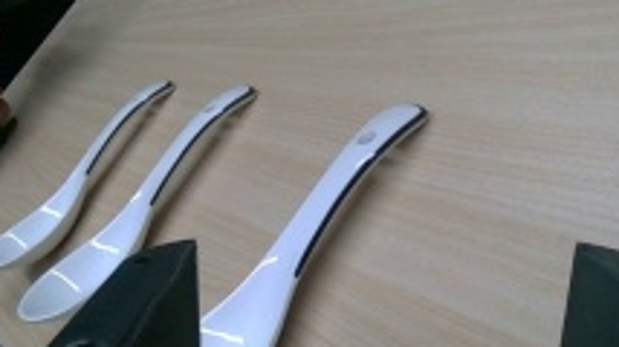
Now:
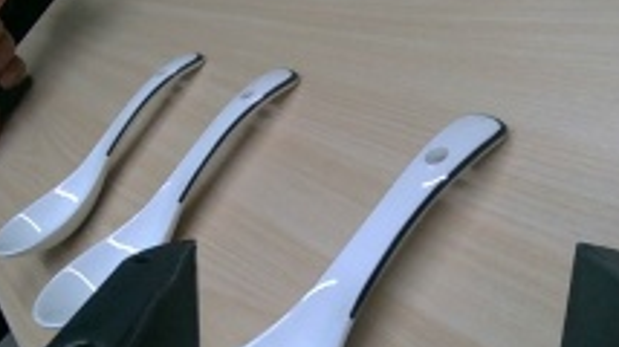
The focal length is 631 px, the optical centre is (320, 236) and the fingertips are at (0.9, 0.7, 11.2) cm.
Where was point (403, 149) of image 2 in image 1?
[341, 140]
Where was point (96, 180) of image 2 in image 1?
[77, 197]
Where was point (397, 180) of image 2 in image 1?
[333, 163]
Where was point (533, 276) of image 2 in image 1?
[452, 228]
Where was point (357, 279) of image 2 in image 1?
[299, 247]
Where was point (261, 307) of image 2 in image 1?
[221, 286]
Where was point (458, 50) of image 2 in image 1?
[388, 55]
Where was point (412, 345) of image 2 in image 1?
[349, 297]
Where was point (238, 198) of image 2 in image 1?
[204, 198]
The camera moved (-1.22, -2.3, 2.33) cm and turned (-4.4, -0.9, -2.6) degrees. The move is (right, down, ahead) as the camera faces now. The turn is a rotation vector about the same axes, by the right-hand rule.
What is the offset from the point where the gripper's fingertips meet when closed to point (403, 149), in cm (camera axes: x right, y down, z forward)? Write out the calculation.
In image 1: (341, 140)
Lens distortion: small
Corrected for the turn = (341, 140) rotated by (4.4, 0.9, 2.6) degrees = (357, 91)
Shift in y = 91 - 149 = -58 px
Pixels from centre = 91 - 236 = -145 px
Depth = (focal length · move down - pixels from centre · move ahead) / shift = (631 · (-2.3) - (-145) · 2.33) / (-58) = (-1451.3 - (-337.85)) / (-58) = -1113.45 / (-58) = 19.2 cm
Right of the camera = (x - centre x) · depth / focal length = (403 - 320) · 19.2 / 631 = 2.5 cm
Down from the camera = (y - centre y) · depth / focal length = (149 - 236) · 19.2 / 631 = -2.6 cm
From the fingertips = (right, down, depth) - fingertips = (2.5, -2.6, 19.2) - (0.9, 0.7, 11.2) = (1.6, -3.3, 8.0) cm
Between the fingers? no
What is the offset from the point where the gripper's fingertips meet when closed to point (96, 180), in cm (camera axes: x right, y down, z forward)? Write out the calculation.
In image 1: (77, 197)
Lens distortion: small
Corrected for the turn = (77, 197) rotated by (4.4, 0.9, 2.6) degrees = (89, 138)
Shift in y = 138 - 180 = -42 px
Pixels from centre = 138 - 236 = -98 px
Depth = (focal length · move down - pixels from centre · move ahead) / shift = (631 · (-2.3) - (-98) · 2.33) / (-42) = (-1451.3 - (-228.34)) / (-42) = -1222.96 / (-42) = 29.1 cm
Right of the camera = (x - centre x) · depth / focal length = (96 - 320) · 29.1 / 631 = -10.3 cm
Down from the camera = (y - centre y) · depth / focal length = (180 - 236) · 29.1 / 631 = -2.6 cm
From the fingertips = (right, down, depth) - fingertips = (-10.3, -2.6, 29.1) - (0.9, 0.7, 11.2) = (-11.2, -3.3, 17.9) cm
Between the fingers? no
